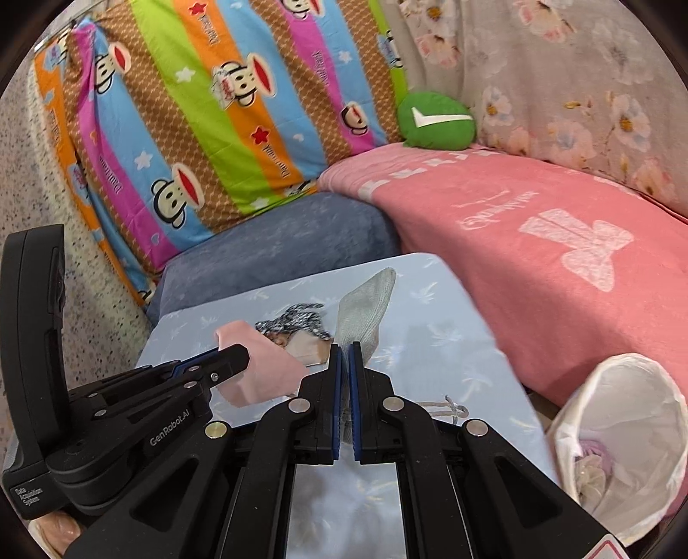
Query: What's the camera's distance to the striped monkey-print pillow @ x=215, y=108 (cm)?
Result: 65.2cm
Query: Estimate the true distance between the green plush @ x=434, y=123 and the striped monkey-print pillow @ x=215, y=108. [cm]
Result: 87.6cm
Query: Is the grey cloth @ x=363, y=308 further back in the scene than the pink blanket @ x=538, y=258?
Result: no
